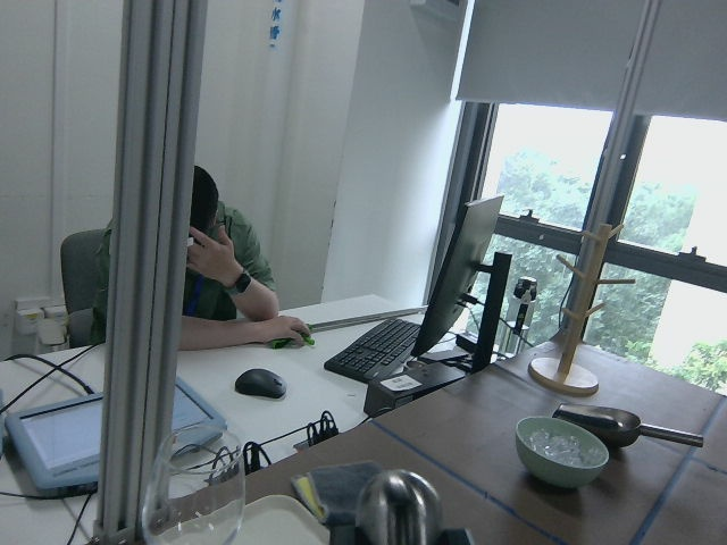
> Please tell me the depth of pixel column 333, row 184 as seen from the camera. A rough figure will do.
approx. 243 cm
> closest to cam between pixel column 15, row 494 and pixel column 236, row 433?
pixel column 15, row 494
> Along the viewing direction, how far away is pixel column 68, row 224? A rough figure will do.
approx. 226 cm
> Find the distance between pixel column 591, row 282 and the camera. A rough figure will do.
approx. 112 cm
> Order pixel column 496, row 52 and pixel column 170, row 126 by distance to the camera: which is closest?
pixel column 170, row 126
